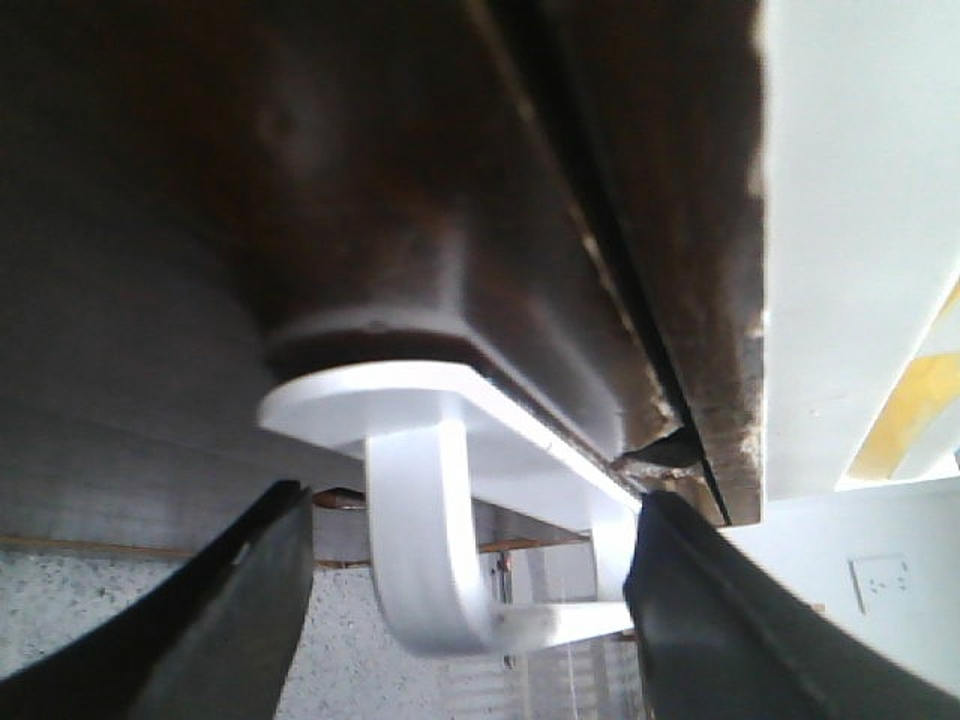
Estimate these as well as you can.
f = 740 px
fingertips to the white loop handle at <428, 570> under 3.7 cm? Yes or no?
yes
